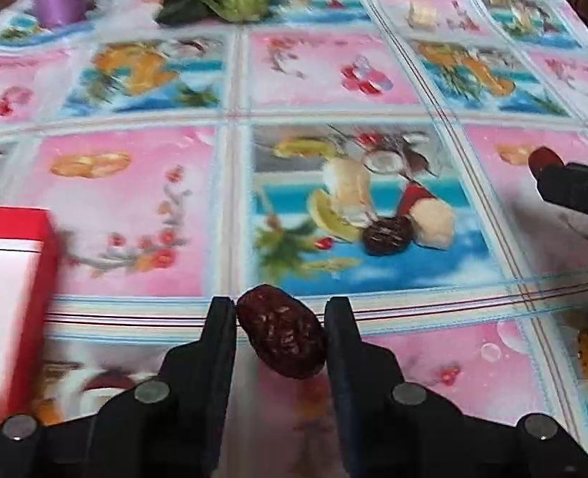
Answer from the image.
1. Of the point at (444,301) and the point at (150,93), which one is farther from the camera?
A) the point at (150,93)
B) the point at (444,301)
A
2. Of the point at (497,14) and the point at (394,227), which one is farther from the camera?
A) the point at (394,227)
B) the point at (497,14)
B
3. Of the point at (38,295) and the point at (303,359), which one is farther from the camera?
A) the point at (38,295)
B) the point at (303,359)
A
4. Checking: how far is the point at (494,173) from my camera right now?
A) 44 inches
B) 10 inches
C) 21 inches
B
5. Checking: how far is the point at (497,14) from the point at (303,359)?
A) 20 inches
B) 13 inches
A
